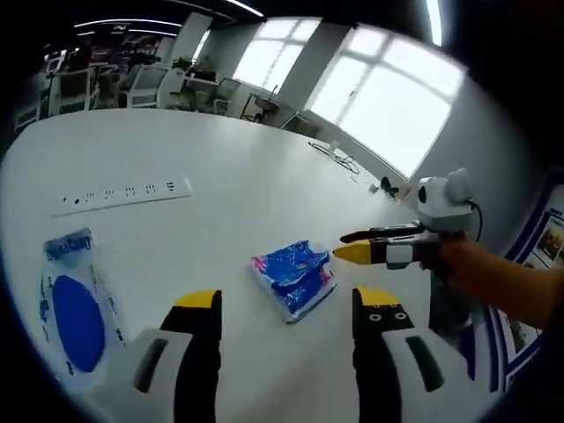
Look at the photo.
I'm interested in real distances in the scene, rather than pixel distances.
What is the direct line distance between the spot at pixel <268, 273> and the spot at pixel <413, 215>? Roughly is fine.
Answer:
1.4 metres.
Report the point-to-point distance between the spot at pixel <293, 128> and the spot at pixel <390, 126>. Roughly is fine.
Answer:
1.2 metres.
Is distance camera to the spot at pixel <358, 209> smaller than 1.5 metres? Return a boolean.
Answer:
True
The spot at pixel <413, 215> is how far from the camera? Roughly is fine.
Answer:
1.2 metres.
From the camera's viewpoint, is the spot at pixel <394, 215> closer in than the spot at pixel <293, 128>? Return a boolean.
Answer:
True
am i right that the spot at pixel <329, 135> is further from camera than the spot at pixel <268, 273>
Return a boolean.
Answer:
True
camera to the spot at pixel <390, 126> distance pls
Roughly is fine.
Answer:
1.8 metres.
